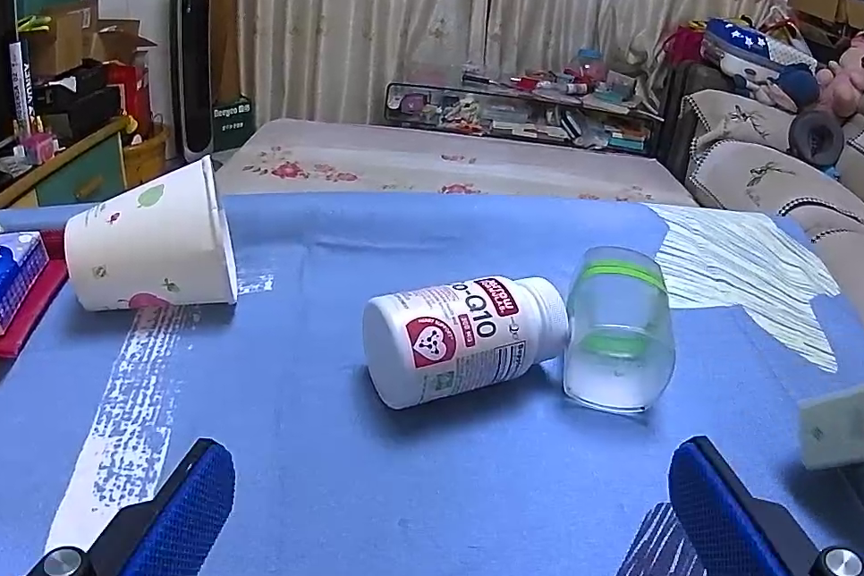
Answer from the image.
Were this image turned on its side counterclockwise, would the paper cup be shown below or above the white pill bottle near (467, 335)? below
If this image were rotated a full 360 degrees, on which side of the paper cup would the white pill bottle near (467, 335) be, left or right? right
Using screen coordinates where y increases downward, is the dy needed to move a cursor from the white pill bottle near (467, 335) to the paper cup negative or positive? negative
